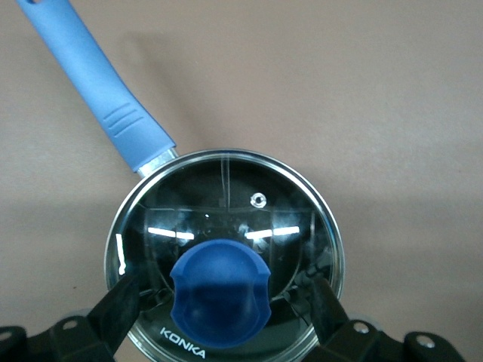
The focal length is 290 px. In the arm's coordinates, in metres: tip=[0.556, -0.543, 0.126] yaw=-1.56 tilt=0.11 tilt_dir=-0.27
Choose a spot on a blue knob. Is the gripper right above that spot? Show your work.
Blue knob: at (219, 294)
Going straight down, the gripper lands at: (225, 294)
Error right in the image: about -0.004 m
Error up in the image: about 0.000 m
Image right, in the arm's axes = (cos(yaw), sin(yaw)) = (cos(-1.56), sin(-1.56)) = (0.011, -1.000)
Image up, in the arm's axes = (-sin(yaw), cos(yaw)) = (1.000, 0.011)
Move = error right * image right + error up * image up = -0.004 * (0.011, -1.000) + 0.000 * (1.000, 0.011) = (0.000, 0.004) m
New position = tip + move = (0.556, -0.543) + (0.000, 0.004) = (0.556, -0.539) m
Length of the move = sqrt(0.000^2 + 0.004^2) = 0.004 m
Lined up (within 0.02 m)? 0.004 < 0.02, so yes
